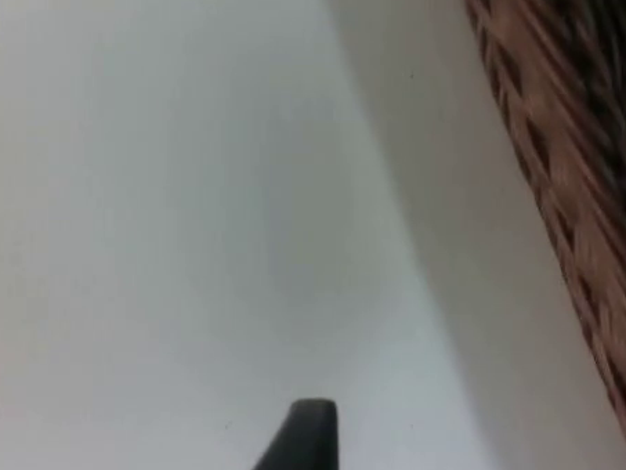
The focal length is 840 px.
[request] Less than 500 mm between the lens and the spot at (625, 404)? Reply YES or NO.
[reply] YES
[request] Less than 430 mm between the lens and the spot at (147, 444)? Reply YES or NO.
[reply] YES
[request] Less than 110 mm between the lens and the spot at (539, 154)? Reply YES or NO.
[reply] NO
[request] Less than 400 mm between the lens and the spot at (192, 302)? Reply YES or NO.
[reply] YES
